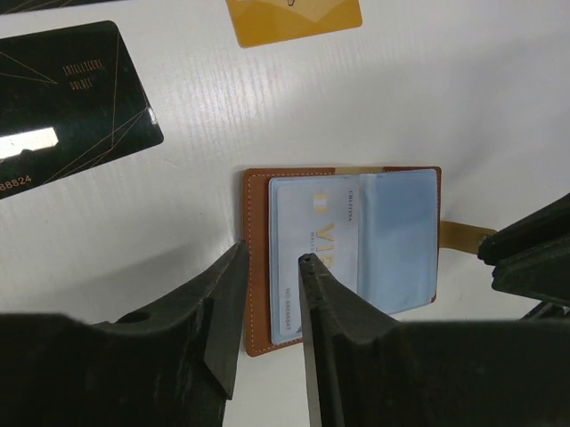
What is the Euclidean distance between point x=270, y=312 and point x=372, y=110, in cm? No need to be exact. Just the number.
14
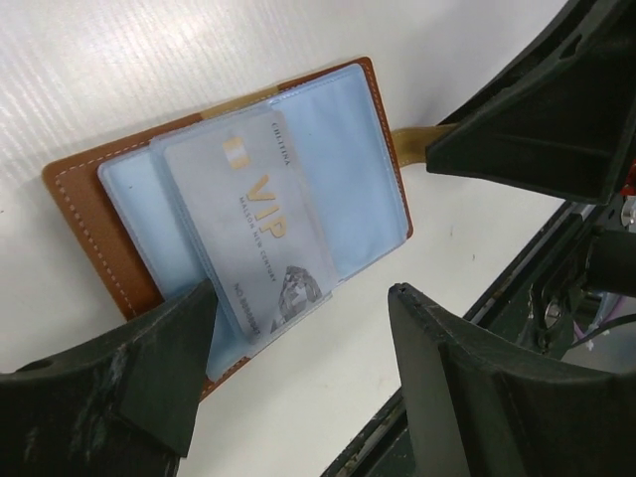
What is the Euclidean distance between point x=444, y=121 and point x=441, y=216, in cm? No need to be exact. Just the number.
7
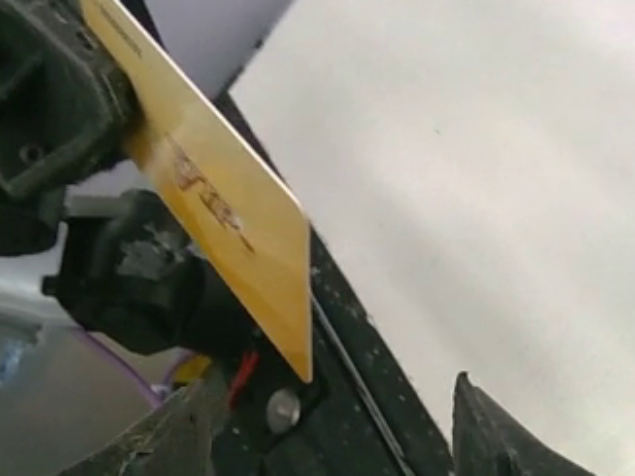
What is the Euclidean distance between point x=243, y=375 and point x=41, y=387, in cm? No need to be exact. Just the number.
33
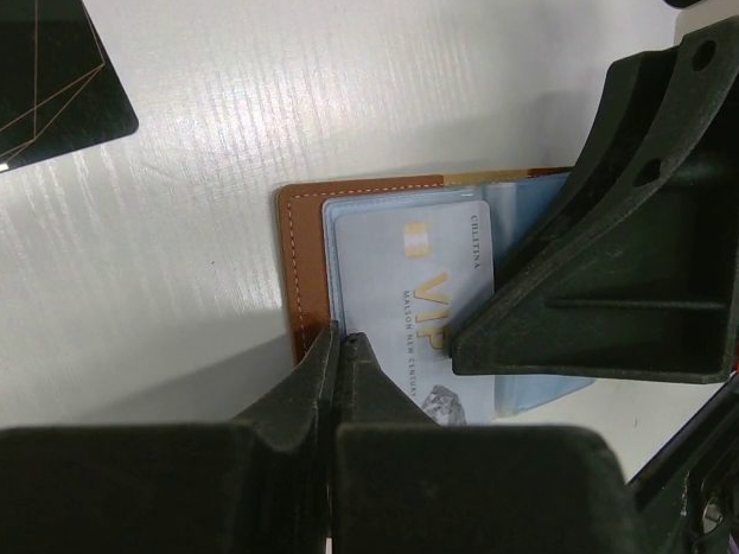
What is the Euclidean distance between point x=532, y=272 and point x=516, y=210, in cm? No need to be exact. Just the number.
3
